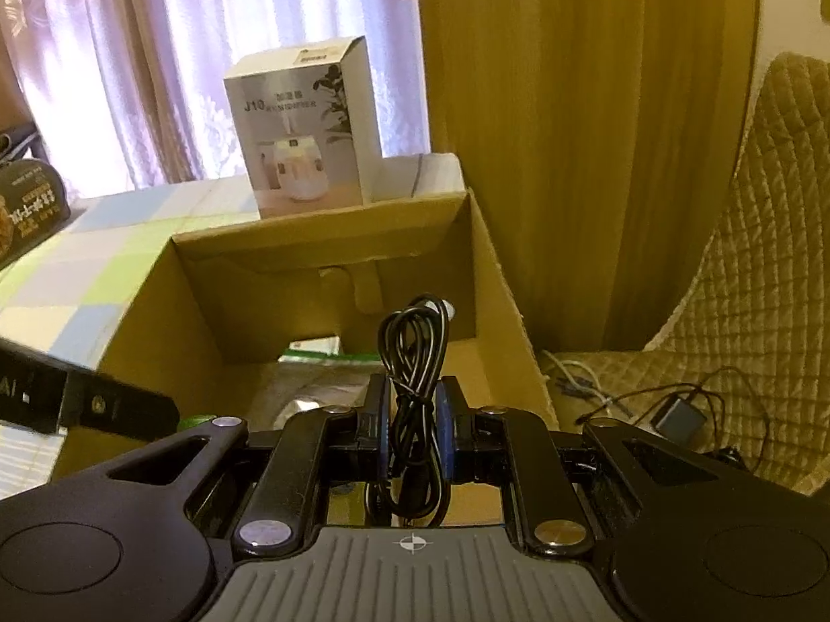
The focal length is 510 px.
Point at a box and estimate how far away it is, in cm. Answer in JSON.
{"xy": [303, 107], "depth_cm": 49.8}
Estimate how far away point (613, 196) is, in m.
0.733
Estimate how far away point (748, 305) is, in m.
0.573
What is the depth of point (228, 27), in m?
1.330
